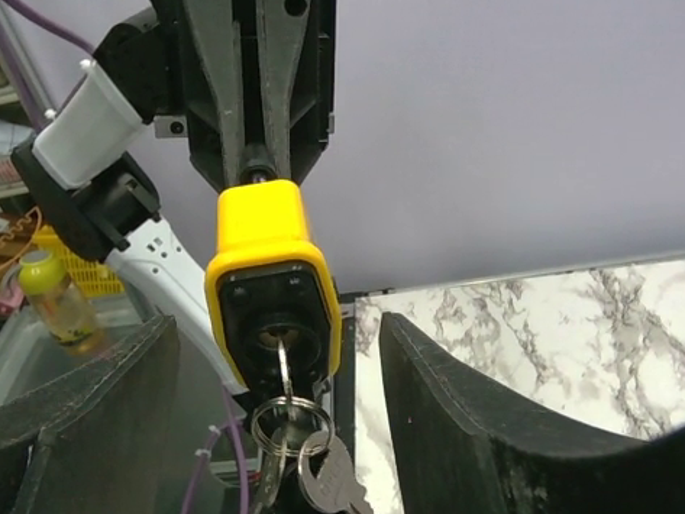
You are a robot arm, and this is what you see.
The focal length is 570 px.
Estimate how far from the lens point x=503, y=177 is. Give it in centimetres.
Point x=503, y=177 sits about 78.7 cm away.

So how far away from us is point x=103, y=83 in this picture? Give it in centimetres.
That's 36.7 cm.

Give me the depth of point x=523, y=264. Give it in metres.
I'd say 0.884 m.

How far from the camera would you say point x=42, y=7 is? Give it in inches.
It's 24.5 in away.

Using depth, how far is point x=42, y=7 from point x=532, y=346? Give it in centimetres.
About 71.5 cm, straight-line.

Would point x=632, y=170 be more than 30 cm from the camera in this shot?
yes

